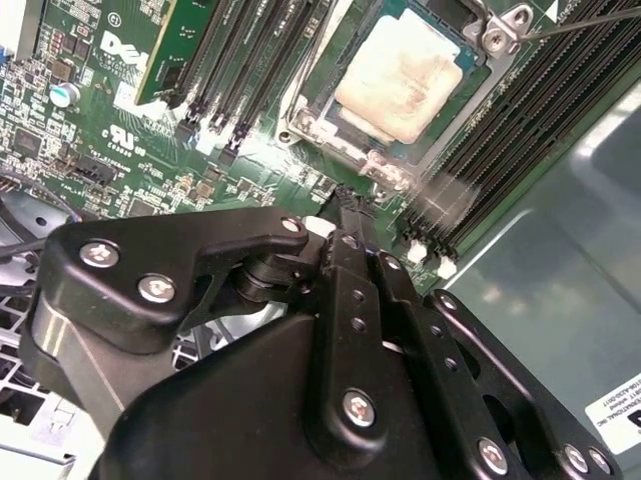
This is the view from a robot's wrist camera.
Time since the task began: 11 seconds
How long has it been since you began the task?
11 seconds
I'm wondering how far the thin locking lever seen at (x=576, y=26) is from the point at (x=329, y=212). (in mm)
126
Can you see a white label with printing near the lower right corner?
Yes, there is one.
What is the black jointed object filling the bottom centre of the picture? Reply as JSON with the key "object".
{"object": "robot gripper"}
The point at (x=328, y=224) and the silvery cpu cover seen at (x=386, y=165): distance (mm)?
65
How much extra distance from the camera does the point at (x=603, y=53) have compared with the point at (x=328, y=224) (mm)?
29
At what distance from the camera does the thin locking lever seen at (x=576, y=26) appear (mm)?
160
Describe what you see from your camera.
A black gripper with visible screws reaches over a green circuit board with a processor and rows of long dark slots, beside a grey metal panel.
